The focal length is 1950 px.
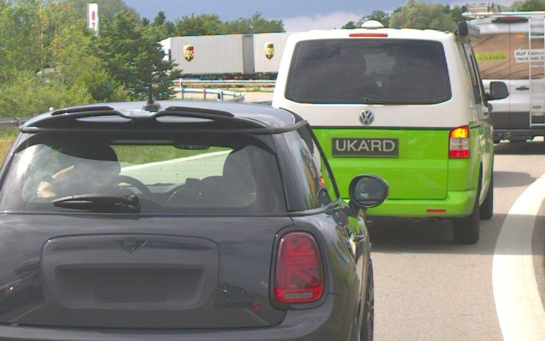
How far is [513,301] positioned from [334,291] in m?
6.28

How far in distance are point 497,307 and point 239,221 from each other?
6.26m

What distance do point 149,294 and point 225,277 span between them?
298mm

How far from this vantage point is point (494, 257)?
1665 centimetres

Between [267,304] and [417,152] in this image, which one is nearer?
[267,304]

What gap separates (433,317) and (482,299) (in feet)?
3.65

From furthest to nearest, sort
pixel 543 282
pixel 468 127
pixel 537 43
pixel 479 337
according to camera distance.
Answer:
1. pixel 537 43
2. pixel 468 127
3. pixel 543 282
4. pixel 479 337

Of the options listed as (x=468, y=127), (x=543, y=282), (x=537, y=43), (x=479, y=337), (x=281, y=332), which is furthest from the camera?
(x=537, y=43)

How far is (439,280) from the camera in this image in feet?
48.4

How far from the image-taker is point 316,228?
7.45m

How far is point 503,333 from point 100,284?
501 centimetres

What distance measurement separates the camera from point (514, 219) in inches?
811

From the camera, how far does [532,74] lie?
3506 cm

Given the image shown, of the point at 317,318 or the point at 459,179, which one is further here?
the point at 459,179

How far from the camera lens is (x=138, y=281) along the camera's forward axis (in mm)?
7438

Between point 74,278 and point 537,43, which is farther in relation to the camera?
point 537,43

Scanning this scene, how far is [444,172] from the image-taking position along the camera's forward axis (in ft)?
55.1

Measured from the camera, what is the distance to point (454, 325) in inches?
479

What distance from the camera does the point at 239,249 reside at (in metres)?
7.30

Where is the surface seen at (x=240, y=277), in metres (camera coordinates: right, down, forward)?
(-0.12, 0.39, 7.26)

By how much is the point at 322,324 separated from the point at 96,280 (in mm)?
879

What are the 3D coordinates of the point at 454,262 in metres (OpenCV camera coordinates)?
(1.51, 0.75, 16.25)

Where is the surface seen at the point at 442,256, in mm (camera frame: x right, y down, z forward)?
(1460, 727, 16848)
